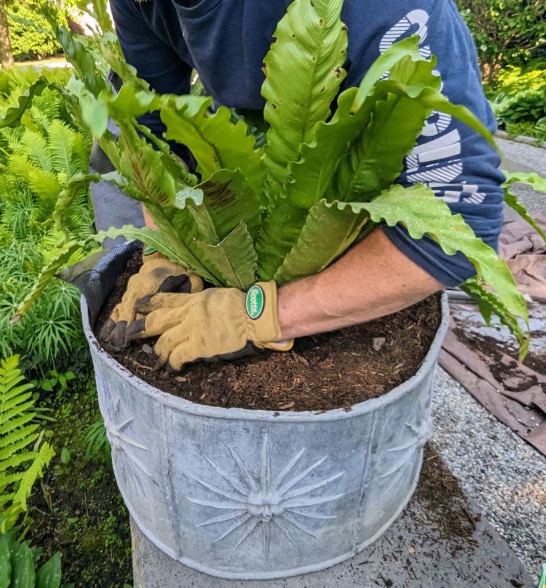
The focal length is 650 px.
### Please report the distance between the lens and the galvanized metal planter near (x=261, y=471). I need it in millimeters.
846 millimeters

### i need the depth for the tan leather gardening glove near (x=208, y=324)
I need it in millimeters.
874 millimeters

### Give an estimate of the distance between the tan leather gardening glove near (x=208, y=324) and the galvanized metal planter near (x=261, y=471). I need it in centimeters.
20.4 centimeters

